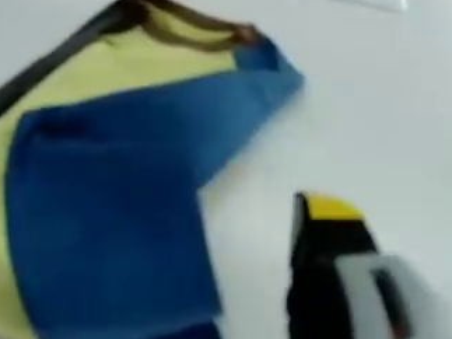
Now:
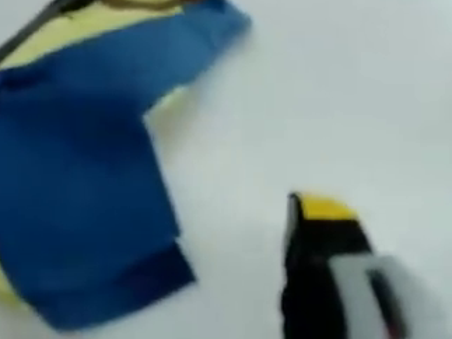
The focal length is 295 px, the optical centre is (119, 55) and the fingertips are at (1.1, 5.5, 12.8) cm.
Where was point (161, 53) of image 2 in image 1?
[214, 109]
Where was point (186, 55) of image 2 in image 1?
[239, 112]
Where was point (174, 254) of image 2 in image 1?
[209, 330]
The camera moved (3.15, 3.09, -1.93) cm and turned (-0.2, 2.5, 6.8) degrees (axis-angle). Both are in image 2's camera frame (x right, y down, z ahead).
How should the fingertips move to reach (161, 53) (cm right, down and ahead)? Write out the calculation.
In image 1: (214, 109)
Lens distortion: too large to triangulate
Depth by eye ≈ 19.5 cm
Right of the camera = (x - centre x) * depth / focal length = (161 - 119) * 19.5 / 295 = 2.8 cm
Down from the camera = (y - centre y) * depth / focal length = (53 - 55) * 19.5 / 295 = -0.1 cm
Offset = (right, down, depth) - fingertips = (2.8, -0.1, 19.5) - (1.1, 5.5, 12.8) = (1.7, -5.6, 6.7) cm
Would closing now pinch that exact spot? no
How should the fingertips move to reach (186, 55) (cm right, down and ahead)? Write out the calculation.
In image 1: (239, 112)
Lens distortion: too large to triangulate
Depth by eye ≈ 19.9 cm
Right of the camera = (x - centre x) * depth / focal length = (186 - 119) * 19.9 / 295 = 4.5 cm
Down from the camera = (y - centre y) * depth / focal length = (55 - 55) * 19.9 / 295 = 0.0 cm
Offset = (right, down, depth) - fingertips = (4.5, 0.0, 19.9) - (1.1, 5.5, 12.8) = (3.4, -5.5, 7.1) cm
Would closing now pinch that exact spot? no
